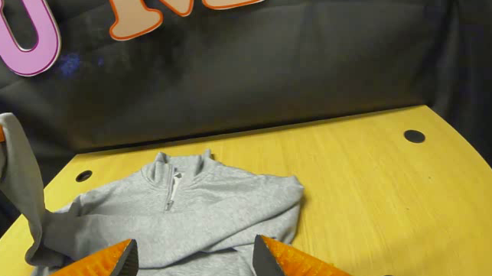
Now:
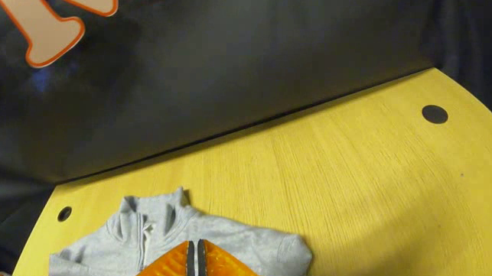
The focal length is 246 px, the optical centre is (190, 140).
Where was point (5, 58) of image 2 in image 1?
[88, 26]
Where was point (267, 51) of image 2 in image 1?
[290, 68]
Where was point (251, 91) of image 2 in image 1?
[272, 95]
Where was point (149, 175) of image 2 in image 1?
[173, 151]
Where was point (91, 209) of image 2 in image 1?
[113, 172]
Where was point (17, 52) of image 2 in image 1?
[100, 23]
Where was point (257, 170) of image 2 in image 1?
[264, 155]
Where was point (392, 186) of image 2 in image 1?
[368, 176]
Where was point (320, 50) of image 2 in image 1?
[329, 74]
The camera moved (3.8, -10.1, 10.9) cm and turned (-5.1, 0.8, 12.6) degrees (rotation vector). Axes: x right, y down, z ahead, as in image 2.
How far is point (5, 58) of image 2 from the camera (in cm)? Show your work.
In image 1: (88, 26)
Lens distortion: too large to triangulate
Depth ≈ 34.9 cm
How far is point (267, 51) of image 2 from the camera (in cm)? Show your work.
In image 1: (290, 68)
Lens distortion: too large to triangulate
Depth ≈ 35.8 cm
